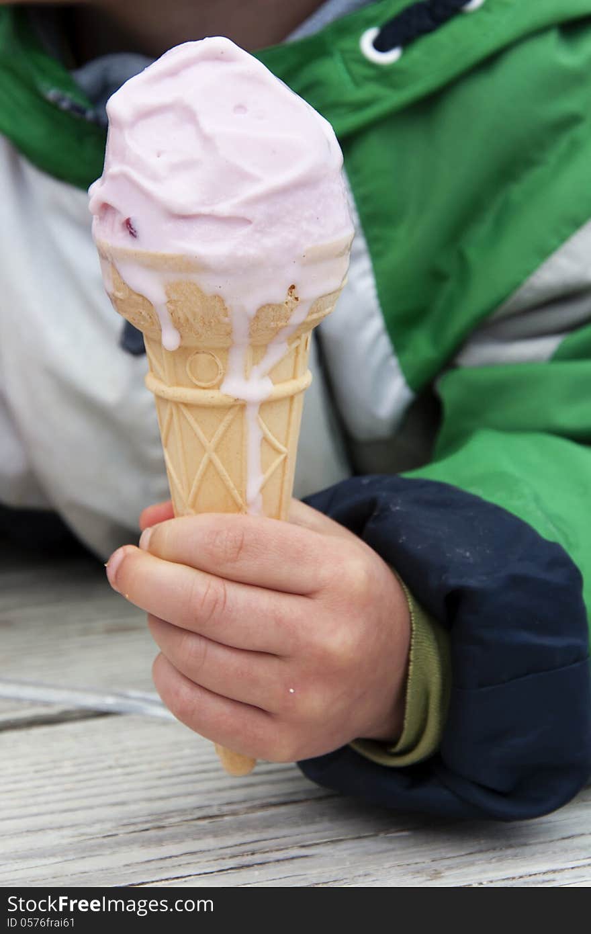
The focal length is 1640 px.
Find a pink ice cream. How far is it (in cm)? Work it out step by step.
Location: (224, 191)
Endpoints: (172, 48), (254, 486)
Size in the image = sqrt((254 - 172)^2 + (486 - 48)^2) = 446 px
True size: about 10.3 cm
Distance = focal length * true size / size in the image = 1640 * 10.3 / 446 = 37.9 cm
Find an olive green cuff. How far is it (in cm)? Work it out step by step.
Location: (418, 694)
Endpoints: (399, 767), (435, 621)
Size in the image = sqrt((435 - 399)^2 + (767 - 621)^2) = 150 px
True size: about 4.0 cm
Distance = focal length * true size / size in the image = 1640 * 4.0 / 150 = 43.7 cm
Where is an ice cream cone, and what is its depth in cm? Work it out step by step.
Location: (203, 397)
Endpoints: (188, 259), (251, 767)
Size in the image = sqrt((251 - 188)^2 + (767 - 259)^2) = 512 px
True size: about 12.5 cm
Distance = focal length * true size / size in the image = 1640 * 12.5 / 512 = 40.0 cm
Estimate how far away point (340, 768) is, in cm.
44.0
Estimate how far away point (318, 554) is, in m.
0.41
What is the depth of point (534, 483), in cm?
48.2
